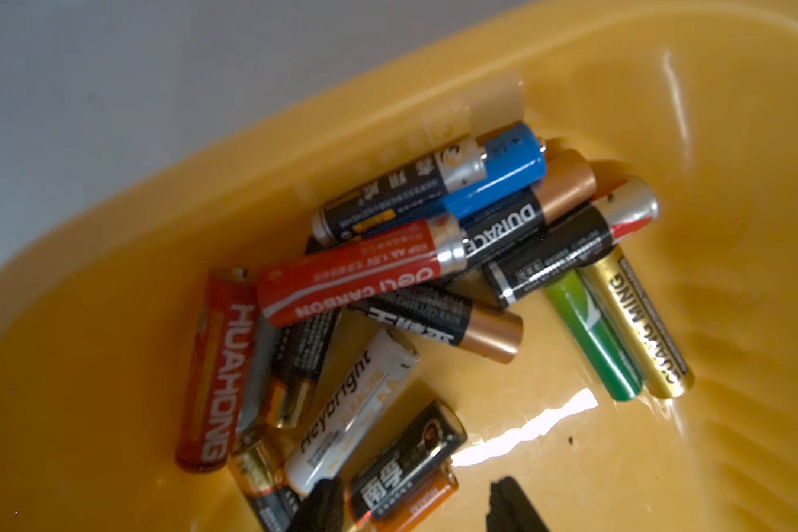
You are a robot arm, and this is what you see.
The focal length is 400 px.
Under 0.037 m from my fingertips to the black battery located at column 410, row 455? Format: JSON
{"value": true}

